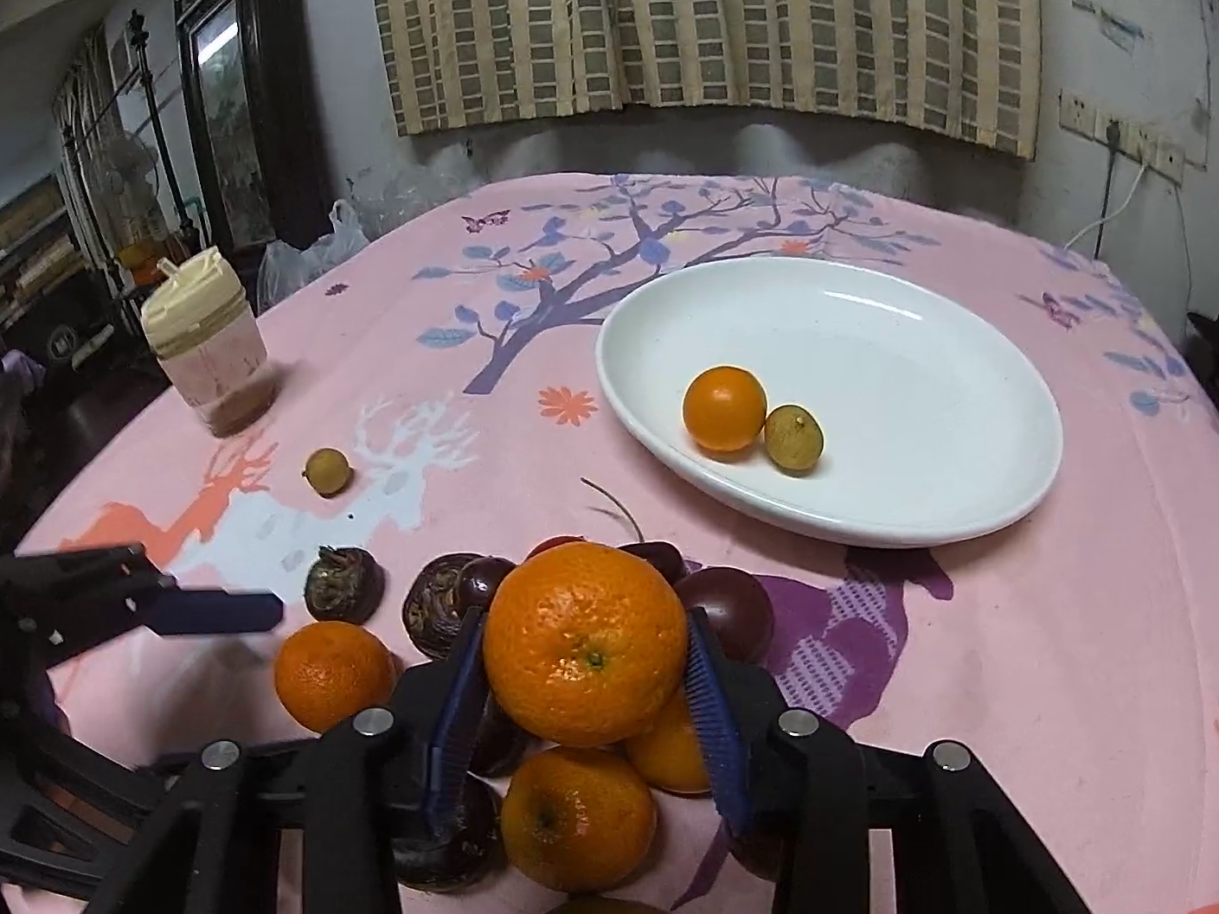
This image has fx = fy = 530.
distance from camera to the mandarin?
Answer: Around 9.8 centimeters
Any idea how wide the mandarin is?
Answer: Around 4.2 centimeters
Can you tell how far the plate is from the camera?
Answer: Around 28.6 centimeters
